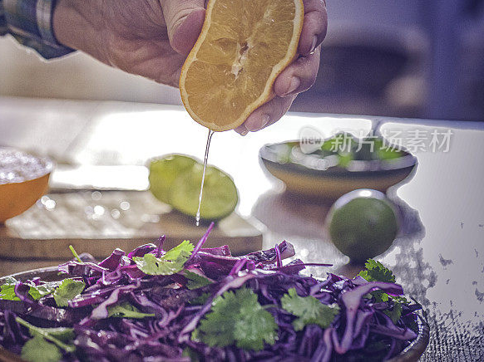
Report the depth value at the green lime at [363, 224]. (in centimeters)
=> 70.1
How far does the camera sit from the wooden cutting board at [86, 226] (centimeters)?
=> 75.8
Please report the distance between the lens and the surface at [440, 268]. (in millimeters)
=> 711
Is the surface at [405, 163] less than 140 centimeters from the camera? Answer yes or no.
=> Yes
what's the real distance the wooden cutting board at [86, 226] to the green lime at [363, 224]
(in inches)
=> 7.7
